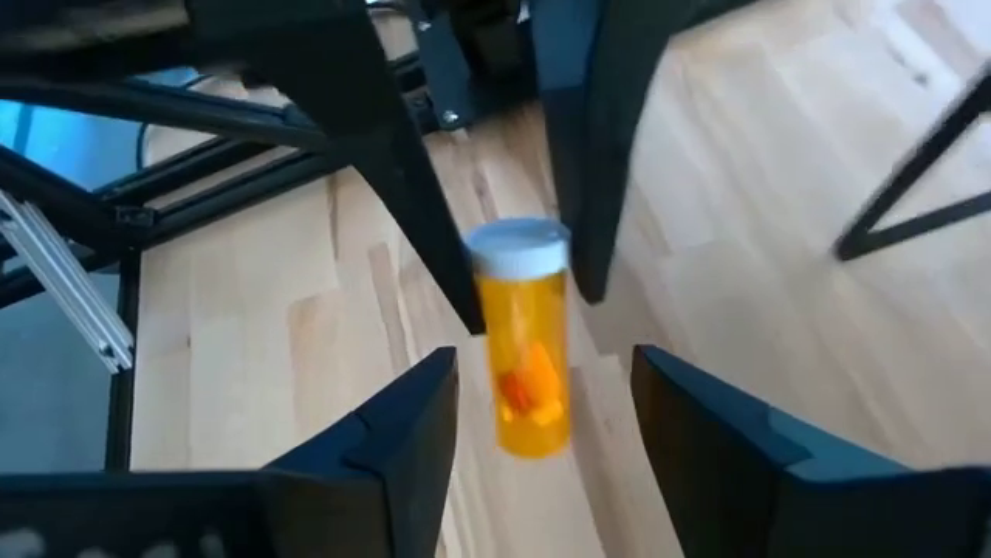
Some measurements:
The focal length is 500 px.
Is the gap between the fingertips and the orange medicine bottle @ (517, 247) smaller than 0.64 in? No.
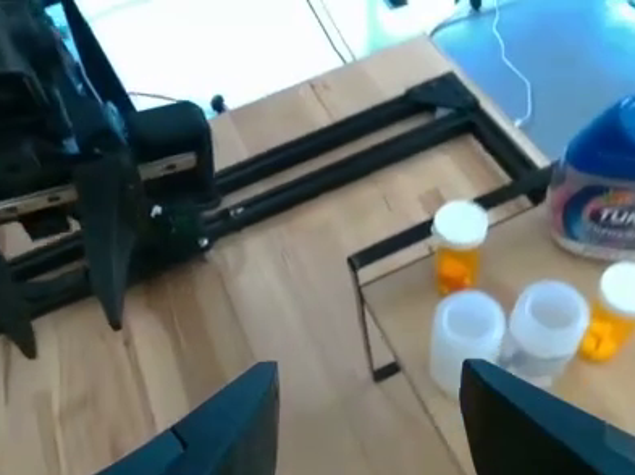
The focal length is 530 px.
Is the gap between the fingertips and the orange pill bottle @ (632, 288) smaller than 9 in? Yes.
